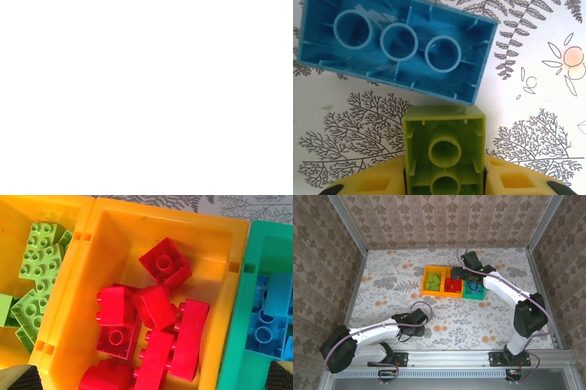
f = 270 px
I'm aiming for the green bricks seen at (2, 310): left or right from here?

left

Straight-line distance, gripper fingertips to the teal bin seen at (284, 241)?

132 millimeters

Along the approach vector, what's the offset from the TCP to the green bricks seen at (2, 310)?

153 millimeters

